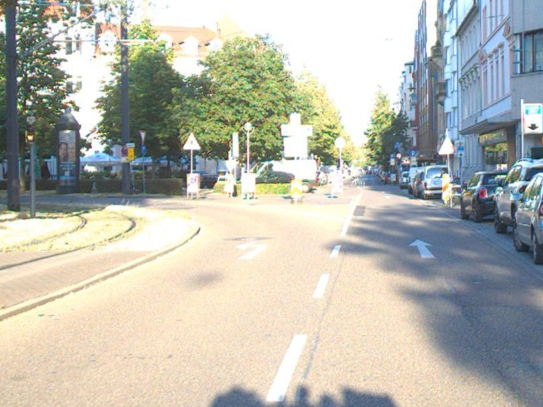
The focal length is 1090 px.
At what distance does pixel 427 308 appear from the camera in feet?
40.7

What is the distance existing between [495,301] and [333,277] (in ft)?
12.3

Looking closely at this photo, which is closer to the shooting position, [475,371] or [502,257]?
[475,371]

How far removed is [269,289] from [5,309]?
3667 mm

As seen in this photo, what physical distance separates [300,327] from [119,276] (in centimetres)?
660

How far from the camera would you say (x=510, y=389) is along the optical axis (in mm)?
7800

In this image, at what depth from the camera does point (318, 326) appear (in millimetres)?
11066

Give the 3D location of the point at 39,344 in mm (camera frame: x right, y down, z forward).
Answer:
(-2114, 1232, 10411)

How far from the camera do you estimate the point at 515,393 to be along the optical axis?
25.4ft

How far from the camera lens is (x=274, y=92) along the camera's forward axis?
2825 inches

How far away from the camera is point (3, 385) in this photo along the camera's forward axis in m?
8.44

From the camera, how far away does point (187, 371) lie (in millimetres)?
8779

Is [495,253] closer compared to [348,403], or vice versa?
[348,403]

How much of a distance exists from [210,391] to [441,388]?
166 centimetres

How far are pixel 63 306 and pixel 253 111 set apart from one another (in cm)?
5777

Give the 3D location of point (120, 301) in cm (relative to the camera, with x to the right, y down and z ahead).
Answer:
(-186, 116, 1395)

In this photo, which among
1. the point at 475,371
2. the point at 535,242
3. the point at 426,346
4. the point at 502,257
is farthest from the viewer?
the point at 502,257

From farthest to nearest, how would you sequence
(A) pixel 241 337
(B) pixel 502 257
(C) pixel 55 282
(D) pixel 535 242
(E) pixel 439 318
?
(B) pixel 502 257 → (D) pixel 535 242 → (C) pixel 55 282 → (E) pixel 439 318 → (A) pixel 241 337

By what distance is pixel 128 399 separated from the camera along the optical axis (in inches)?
308

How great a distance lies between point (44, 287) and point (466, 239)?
467 inches

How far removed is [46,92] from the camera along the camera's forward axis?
247 feet

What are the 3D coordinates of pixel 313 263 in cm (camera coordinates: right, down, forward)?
(72, 97, 1873)

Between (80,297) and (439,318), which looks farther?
(80,297)
